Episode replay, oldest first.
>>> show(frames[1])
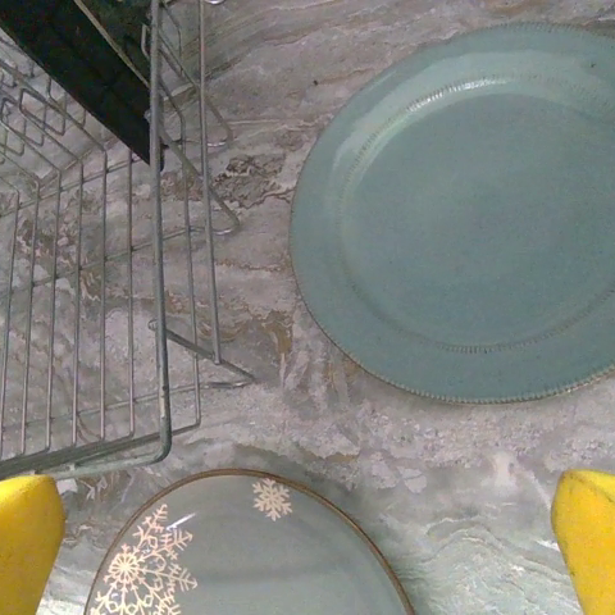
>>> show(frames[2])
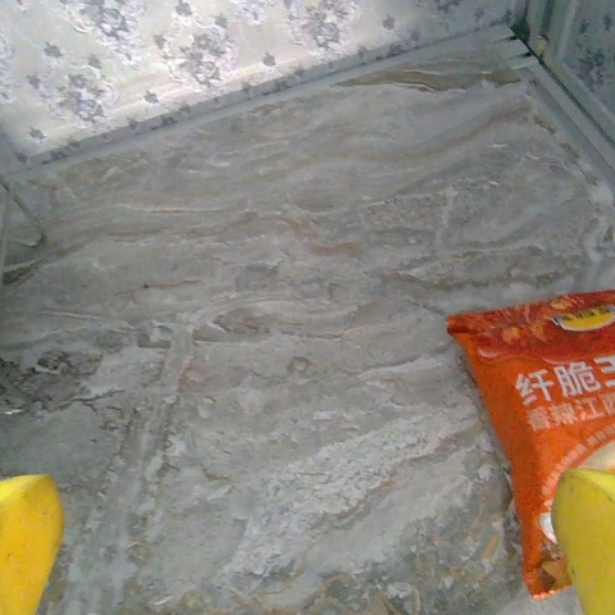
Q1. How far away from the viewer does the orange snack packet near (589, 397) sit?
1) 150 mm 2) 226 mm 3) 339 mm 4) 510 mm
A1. 2

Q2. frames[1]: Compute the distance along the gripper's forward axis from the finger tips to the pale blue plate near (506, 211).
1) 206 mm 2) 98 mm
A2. 1

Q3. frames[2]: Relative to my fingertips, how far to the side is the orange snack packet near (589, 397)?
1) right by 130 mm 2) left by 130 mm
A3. 1

